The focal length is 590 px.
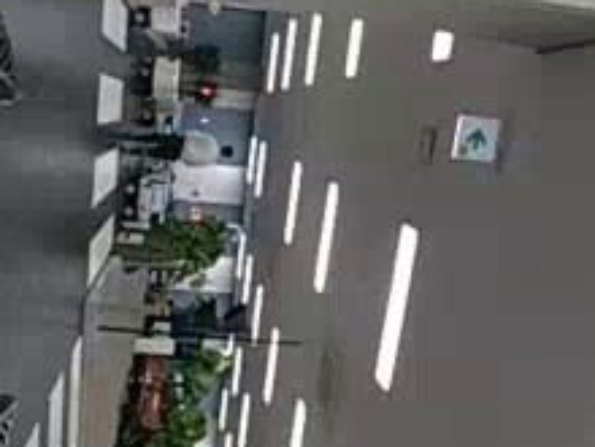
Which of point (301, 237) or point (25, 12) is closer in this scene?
point (25, 12)

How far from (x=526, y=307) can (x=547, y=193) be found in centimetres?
55.2

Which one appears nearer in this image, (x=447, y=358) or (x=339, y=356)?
(x=447, y=358)

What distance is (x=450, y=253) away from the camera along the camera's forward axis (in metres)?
3.775

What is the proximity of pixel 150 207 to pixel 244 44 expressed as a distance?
13.402 ft

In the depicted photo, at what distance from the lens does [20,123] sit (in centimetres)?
366.1

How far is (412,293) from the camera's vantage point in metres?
4.295

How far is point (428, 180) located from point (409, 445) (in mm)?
1850

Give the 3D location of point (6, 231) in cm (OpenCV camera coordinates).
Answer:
(-186.1, 5.1, 359.8)

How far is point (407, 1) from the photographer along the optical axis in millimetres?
2332

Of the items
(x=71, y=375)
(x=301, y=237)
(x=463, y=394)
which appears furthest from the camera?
(x=301, y=237)

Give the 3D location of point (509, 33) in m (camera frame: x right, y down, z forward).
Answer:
(0.939, -0.843, 2.725)

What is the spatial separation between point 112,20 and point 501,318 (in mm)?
5842

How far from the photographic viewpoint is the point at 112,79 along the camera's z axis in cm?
732.4

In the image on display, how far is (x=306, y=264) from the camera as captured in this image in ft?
26.414

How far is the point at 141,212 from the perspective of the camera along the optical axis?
32.174 ft

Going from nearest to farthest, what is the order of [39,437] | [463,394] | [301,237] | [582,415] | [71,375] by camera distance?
1. [582,415]
2. [463,394]
3. [39,437]
4. [71,375]
5. [301,237]

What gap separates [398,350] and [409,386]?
12.74 inches

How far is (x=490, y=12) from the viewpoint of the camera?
235.8cm

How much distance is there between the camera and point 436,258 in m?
3.980

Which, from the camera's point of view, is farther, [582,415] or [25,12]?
[25,12]

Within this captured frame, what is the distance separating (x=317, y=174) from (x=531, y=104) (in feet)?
16.104

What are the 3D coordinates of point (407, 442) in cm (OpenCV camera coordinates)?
(76.3, 154.6, 413.5)
